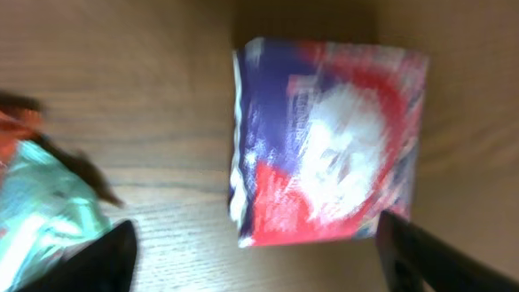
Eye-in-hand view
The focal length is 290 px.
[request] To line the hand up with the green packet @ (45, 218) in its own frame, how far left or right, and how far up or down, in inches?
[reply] Left 4.6 inches; down 1.6 inches.
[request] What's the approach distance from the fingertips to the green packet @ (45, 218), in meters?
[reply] 0.057 meters.
